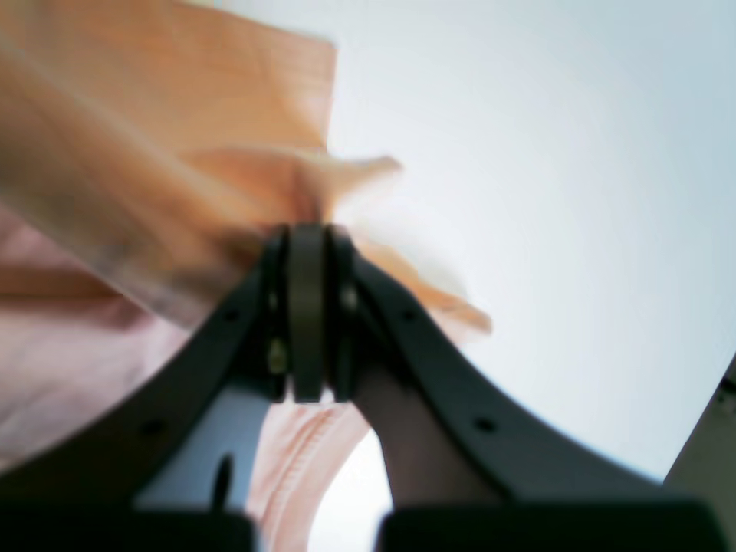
Between the spot at pixel column 438, row 283 and the spot at pixel column 156, row 57, what's the distance? Measure in centimetres. Digits only. 17.6
Say the depth of the spot at pixel column 133, row 407. Measure in centimetres. Digits only. 5.8
How far does the camera sit from the spot at pixel column 688, row 335? Measure in centimetres. Digits only. 34.5
Which of the two, the spot at pixel column 469, row 208 or the spot at pixel column 726, row 274, is further from the camera? spot at pixel column 726, row 274
the depth at the spot at pixel column 528, row 365? Measure in centimetres. Digits only. 27.7
Distance of the spot at pixel column 156, row 57 from the lens? Measure in centimetres. Digits only. 16.2
From this vantage point, how far off is the spot at pixel column 438, row 283? Measure in centimetres. Digits only. 24.3
